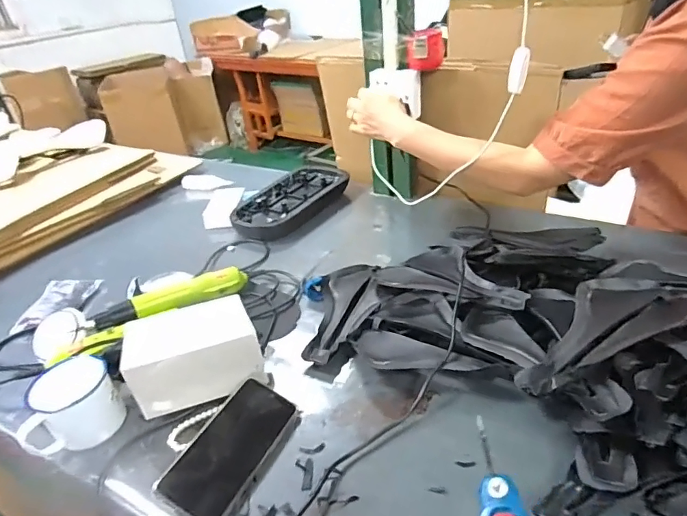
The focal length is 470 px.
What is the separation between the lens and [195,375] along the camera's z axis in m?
0.601

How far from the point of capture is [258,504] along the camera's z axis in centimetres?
48.8

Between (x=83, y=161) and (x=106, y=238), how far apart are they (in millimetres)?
308

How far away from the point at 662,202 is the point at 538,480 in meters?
0.583

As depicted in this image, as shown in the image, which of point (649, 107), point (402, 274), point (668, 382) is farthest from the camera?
point (402, 274)

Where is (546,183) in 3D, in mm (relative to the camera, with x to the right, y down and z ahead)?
(304, -112, 695)

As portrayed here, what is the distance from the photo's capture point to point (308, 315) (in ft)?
2.561

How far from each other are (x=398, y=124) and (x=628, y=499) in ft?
1.987

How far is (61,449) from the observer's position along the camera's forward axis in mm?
572

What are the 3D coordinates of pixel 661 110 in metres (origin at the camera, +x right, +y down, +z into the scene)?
(0.407, -0.188, 0.590)

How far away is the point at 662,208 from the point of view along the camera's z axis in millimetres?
805

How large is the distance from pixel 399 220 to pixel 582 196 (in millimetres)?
1513

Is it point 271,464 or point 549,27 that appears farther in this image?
point 549,27

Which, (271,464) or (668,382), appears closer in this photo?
(668,382)

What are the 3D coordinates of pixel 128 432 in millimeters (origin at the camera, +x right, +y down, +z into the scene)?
(-272, 222, 603)

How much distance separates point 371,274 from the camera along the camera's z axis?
779 mm

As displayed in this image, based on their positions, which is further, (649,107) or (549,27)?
(549,27)

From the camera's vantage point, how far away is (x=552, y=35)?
2352 mm

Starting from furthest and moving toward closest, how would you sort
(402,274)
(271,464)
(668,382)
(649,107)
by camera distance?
(402,274), (649,107), (271,464), (668,382)

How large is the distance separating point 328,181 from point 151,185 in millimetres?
454

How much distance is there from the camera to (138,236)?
1.140 m

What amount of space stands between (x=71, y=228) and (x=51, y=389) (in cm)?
60.2

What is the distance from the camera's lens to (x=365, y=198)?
3.513ft
